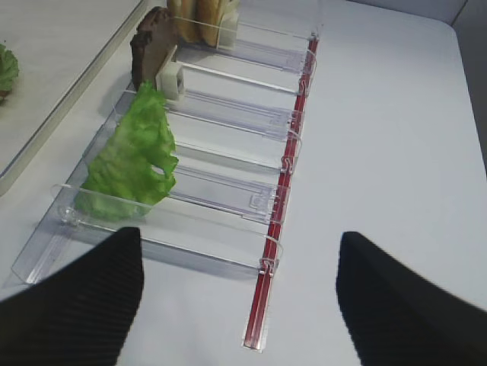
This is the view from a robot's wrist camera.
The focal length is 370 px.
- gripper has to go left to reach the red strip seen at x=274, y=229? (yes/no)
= No.
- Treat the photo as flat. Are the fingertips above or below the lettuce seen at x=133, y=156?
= Below.
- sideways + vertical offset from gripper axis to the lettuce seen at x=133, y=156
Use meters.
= left: 0.083 and down: 0.024
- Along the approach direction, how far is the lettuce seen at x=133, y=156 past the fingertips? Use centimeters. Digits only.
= 16.0
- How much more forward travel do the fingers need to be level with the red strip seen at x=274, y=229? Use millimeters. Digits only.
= 176
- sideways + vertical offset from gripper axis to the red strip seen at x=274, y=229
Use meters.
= right: 0.026 and down: 0.097
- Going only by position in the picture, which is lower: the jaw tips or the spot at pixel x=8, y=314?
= The spot at pixel x=8, y=314.
